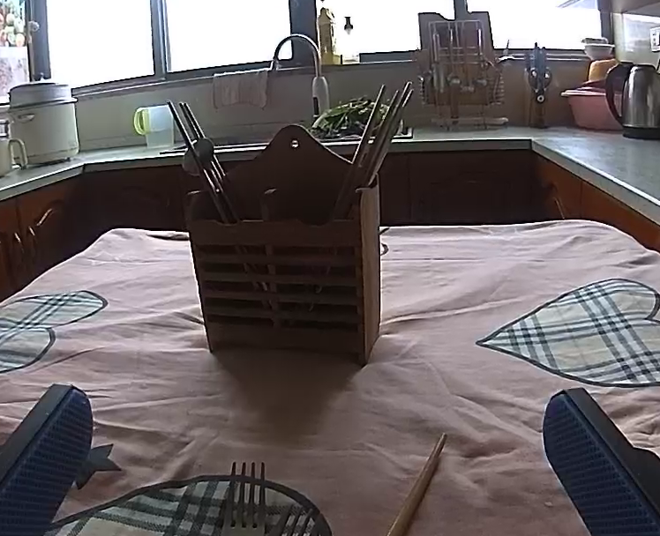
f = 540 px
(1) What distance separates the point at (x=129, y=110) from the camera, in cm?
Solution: 219.2
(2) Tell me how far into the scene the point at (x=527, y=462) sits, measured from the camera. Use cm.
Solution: 28.8
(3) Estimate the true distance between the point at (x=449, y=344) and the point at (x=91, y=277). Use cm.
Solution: 47.1
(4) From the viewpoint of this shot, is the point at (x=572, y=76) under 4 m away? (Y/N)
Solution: Y
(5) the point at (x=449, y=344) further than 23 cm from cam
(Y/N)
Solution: Y
